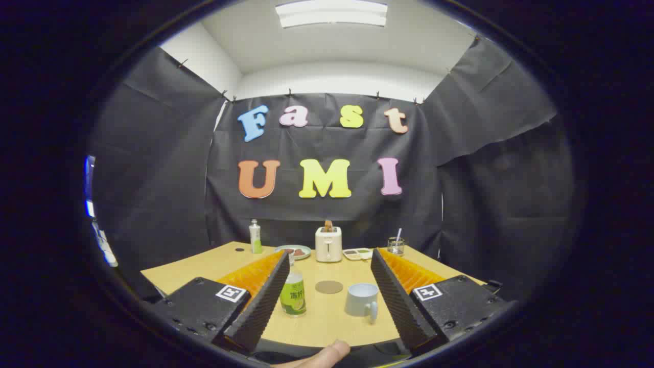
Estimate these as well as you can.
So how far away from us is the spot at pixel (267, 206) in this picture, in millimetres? It's about 1005 mm away.
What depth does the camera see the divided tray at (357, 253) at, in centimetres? 78.8 cm, roughly.
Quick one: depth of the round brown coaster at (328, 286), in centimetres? 44.7 cm from the camera.
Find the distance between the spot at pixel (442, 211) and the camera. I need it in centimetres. Estimated at 102.4 cm.
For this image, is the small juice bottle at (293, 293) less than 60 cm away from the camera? Yep
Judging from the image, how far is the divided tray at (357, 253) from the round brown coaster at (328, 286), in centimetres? 37.1 cm
